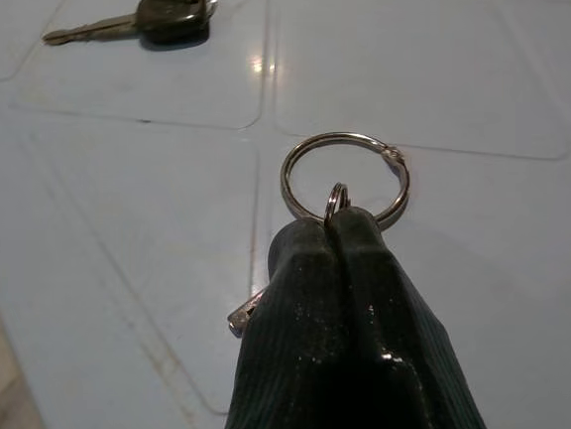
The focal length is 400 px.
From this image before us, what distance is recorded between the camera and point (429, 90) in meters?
0.17

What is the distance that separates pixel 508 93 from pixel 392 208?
3.28 inches

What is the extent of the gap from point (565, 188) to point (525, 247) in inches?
1.26

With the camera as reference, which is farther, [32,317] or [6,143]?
[6,143]

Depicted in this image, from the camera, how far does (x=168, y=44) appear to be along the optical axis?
19.0 centimetres

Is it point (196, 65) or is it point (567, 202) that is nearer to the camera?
point (567, 202)

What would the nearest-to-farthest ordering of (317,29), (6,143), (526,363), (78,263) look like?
(526,363) → (78,263) → (6,143) → (317,29)

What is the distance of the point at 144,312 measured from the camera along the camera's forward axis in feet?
0.37

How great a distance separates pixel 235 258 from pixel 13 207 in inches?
3.15

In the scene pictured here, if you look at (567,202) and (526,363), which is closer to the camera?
(526,363)

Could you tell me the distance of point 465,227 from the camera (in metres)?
0.12

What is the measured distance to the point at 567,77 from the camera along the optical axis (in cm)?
17.0

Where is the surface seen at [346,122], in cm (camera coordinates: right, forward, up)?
(2.4, 15.5, 3.5)

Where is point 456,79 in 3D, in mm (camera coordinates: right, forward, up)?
(73, 170, 57)

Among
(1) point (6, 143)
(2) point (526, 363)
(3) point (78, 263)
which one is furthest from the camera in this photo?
(1) point (6, 143)

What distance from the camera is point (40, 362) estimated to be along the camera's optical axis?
0.353 ft

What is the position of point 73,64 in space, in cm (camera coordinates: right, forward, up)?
(-9.7, 18.4, 6.9)

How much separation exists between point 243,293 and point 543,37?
188 millimetres

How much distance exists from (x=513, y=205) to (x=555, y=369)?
5.2cm

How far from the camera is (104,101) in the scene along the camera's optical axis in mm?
168

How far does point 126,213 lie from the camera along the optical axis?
5.26 inches

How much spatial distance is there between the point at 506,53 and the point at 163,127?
0.513 ft

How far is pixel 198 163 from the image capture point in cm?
14.6
